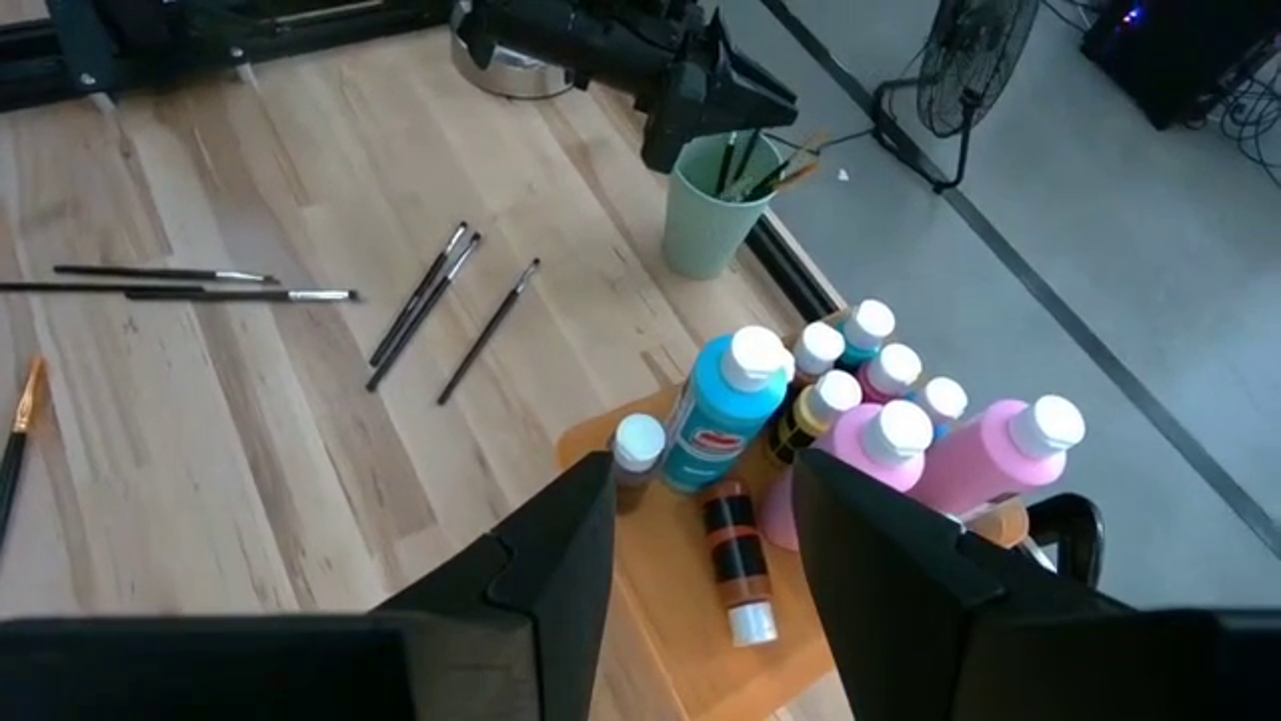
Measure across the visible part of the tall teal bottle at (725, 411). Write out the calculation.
Actual size ≈ 4.3 cm
Edges: (686, 391), (759, 428)
Size in the image = √((759 − 686)² + (428 − 391)²) = 82 px
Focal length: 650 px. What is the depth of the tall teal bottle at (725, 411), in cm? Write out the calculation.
Depth = focal length × actual size / size in the image = 650 × 4.3 / 82 = 34.1 cm
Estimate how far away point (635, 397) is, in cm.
47.7
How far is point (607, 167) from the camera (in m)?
0.583
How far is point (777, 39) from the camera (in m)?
2.123
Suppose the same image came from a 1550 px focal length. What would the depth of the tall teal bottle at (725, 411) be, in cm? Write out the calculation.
Depth = focal length × actual size / size in the image = 1550 × 4.3 / 82 = 81.3 cm
